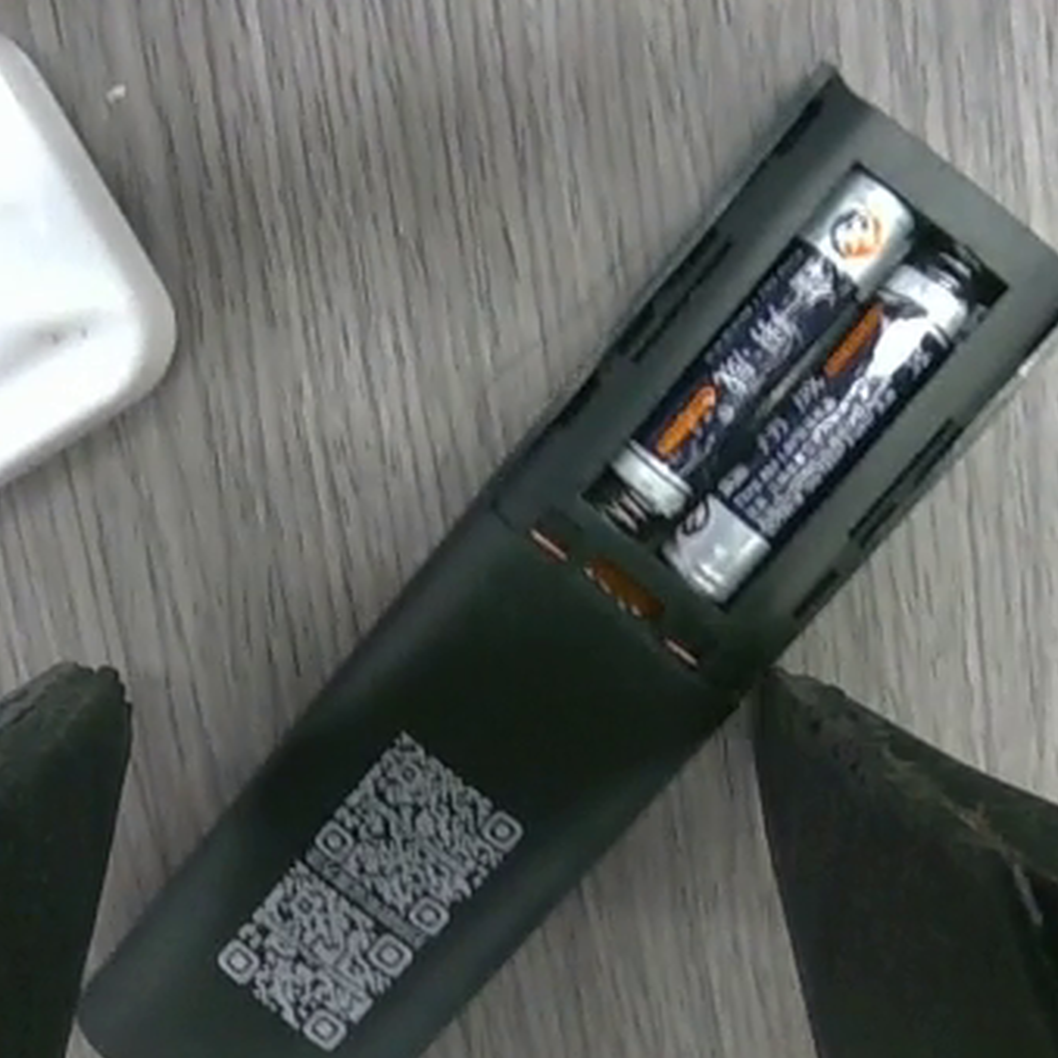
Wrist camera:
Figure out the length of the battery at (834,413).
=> 45 mm
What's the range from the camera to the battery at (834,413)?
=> 134 mm
